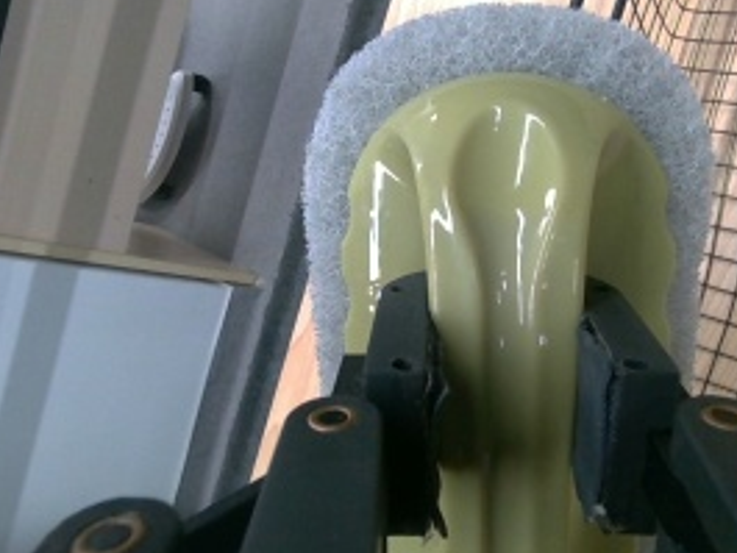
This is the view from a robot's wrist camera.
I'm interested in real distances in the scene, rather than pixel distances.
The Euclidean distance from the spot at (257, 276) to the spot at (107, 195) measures 40cm.
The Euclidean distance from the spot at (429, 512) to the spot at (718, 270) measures 22cm.
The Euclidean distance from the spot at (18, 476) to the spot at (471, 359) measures 140cm.
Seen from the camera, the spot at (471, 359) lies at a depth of 9cm.
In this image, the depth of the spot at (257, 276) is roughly 154cm.
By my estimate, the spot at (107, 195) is 126cm from the camera.
